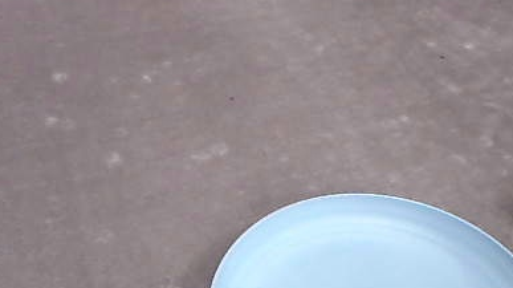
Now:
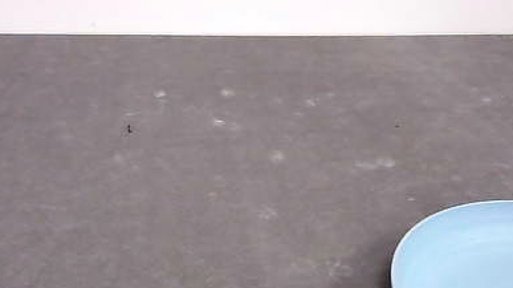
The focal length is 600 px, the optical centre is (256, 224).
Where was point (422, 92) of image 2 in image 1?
[258, 46]
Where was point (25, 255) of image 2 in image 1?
out of view
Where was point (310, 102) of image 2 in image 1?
[147, 78]
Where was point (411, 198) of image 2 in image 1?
[241, 191]
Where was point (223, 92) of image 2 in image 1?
[55, 76]
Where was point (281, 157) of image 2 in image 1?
[117, 159]
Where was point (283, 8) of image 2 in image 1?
out of view
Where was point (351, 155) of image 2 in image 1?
[187, 145]
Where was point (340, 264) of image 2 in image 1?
[173, 286]
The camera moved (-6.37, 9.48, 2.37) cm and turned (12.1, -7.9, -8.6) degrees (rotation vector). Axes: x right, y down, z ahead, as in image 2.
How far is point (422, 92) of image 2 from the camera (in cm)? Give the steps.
Match in image 1: (258, 46)
Lens distortion: small
With the camera's turn undone = (258, 46) rotated by (-12.1, 7.9, 8.6) degrees = (356, 184)
Parallax in y = 184 − 92 = 92 px
Pixels from centre = 184 − 224 = -40 px
Depth = (focal length × move down − pixels from centre × move ahead) / parallax = (600 × 9.48 − (-40) × 2.37) / 92 = (5688 − (-94.8)) / 92 = 5782.8 / 92 = 62.9 cm
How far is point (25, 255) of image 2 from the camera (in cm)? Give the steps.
Match in image 1: out of view, so can't triangulate
Estimated depth ≈ 35.3 cm
